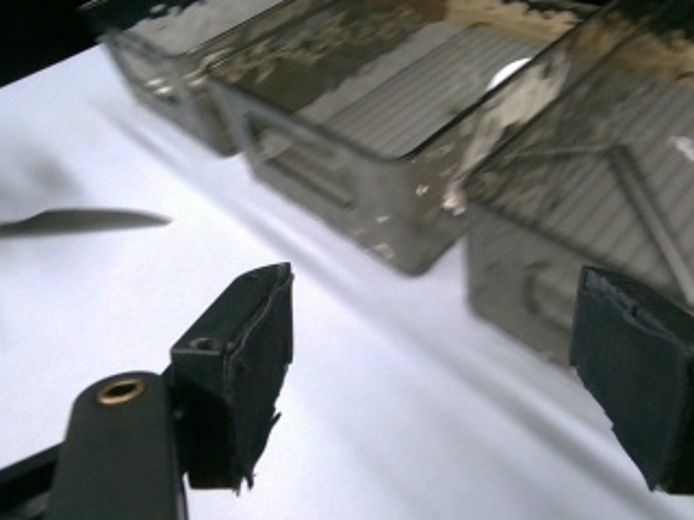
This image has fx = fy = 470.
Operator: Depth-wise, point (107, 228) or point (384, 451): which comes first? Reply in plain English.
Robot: It looks like point (384, 451) is nearer.
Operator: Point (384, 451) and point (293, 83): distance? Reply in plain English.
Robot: approx 9.9 in
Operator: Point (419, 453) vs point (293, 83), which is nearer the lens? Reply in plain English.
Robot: Point (419, 453) is in front.
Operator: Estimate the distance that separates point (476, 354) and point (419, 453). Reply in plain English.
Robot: That's roughly 2.0 in.
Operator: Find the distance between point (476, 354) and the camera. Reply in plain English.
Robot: About 8.1 in.
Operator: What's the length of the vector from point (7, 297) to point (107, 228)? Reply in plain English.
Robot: 2.6 in
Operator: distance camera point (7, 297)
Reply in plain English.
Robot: About 11.7 in from the camera.
